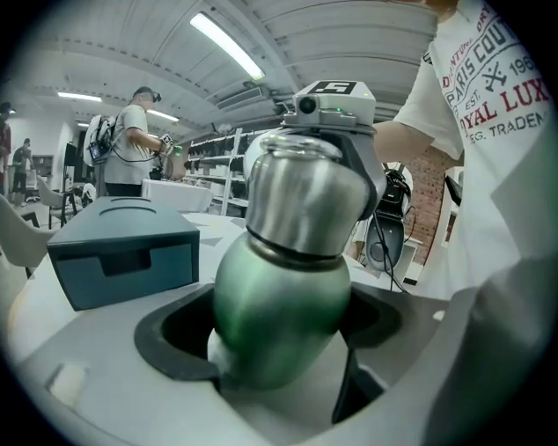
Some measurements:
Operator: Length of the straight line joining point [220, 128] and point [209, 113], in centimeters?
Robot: about 122.3 centimeters
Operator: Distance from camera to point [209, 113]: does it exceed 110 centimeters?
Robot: yes
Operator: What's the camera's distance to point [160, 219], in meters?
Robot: about 0.139 meters
